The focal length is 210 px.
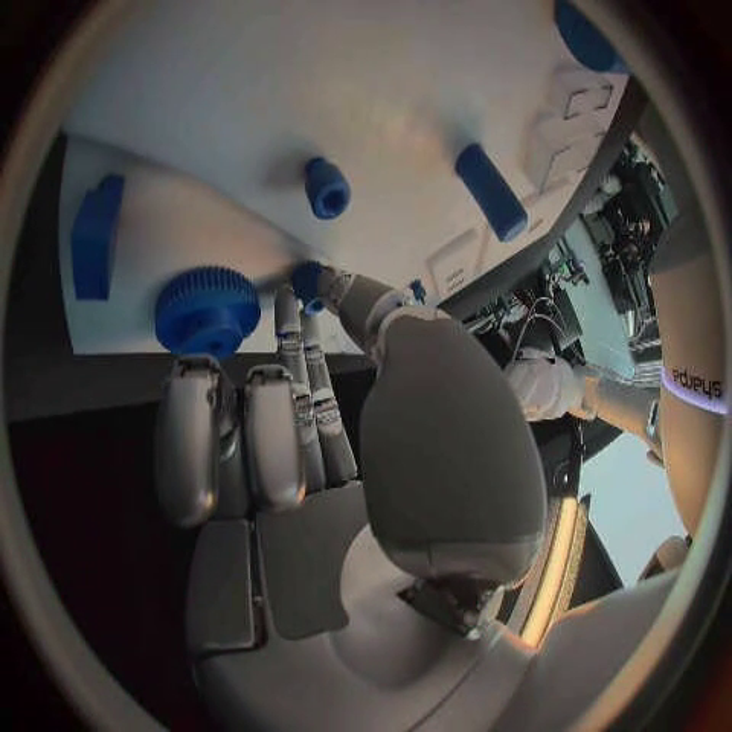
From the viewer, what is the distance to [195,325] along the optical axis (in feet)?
0.277

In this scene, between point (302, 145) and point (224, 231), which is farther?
point (224, 231)

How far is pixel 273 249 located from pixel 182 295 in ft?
0.164

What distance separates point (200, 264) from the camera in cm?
7.7

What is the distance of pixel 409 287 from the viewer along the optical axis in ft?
0.690

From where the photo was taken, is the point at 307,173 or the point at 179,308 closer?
the point at 307,173

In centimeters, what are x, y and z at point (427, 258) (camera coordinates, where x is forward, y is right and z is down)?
(17.1, 6.1, -7.8)

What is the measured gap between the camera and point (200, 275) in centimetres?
7.8

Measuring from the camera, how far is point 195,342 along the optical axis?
0.291 ft

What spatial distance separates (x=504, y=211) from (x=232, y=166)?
0.100 m

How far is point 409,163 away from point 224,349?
0.411 feet

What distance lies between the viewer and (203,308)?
0.085 meters

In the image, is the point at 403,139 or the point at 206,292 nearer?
the point at 403,139

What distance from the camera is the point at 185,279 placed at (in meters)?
0.075

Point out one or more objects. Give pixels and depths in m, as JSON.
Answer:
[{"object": "small blue peg", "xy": [308, 278], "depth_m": 0.113}, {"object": "round blue ribbed gear", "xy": [206, 310], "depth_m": 0.087}]

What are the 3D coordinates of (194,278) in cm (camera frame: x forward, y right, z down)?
(7.7, -8.0, -3.4)

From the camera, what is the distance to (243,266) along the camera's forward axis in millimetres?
93

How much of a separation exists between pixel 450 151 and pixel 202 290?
0.126 meters
